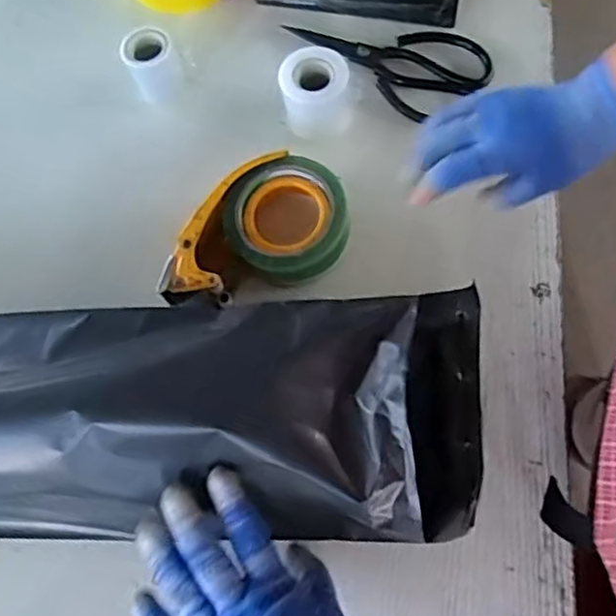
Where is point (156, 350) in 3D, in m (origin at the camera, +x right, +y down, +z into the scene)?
(-0.102, 0.026, 0.467)

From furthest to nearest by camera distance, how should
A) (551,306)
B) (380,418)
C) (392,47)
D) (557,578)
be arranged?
(392,47)
(551,306)
(557,578)
(380,418)

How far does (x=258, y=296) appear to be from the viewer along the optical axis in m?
0.563

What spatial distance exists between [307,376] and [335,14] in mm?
393

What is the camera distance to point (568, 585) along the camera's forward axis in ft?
1.571

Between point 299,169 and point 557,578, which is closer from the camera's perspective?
point 557,578

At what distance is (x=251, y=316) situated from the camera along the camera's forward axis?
47.4cm

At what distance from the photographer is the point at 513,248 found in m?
0.568

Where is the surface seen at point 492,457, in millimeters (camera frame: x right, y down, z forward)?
(145, 114, 511)

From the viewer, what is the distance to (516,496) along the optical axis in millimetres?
500

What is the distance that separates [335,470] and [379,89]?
36.4 cm

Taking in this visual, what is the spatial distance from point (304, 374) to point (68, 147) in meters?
0.399

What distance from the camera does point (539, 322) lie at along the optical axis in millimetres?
540

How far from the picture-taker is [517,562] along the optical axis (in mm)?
487

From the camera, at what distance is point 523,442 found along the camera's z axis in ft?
1.677

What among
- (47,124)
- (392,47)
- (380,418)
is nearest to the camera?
(380,418)

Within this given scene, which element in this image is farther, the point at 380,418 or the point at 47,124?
the point at 47,124

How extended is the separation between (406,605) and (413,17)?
0.521 metres

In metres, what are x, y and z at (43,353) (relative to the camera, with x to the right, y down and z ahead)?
(-0.178, 0.028, 0.473)

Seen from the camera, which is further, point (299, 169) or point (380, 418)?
point (299, 169)

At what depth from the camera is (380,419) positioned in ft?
1.429

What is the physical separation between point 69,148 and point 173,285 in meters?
0.267

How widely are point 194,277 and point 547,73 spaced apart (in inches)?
15.98
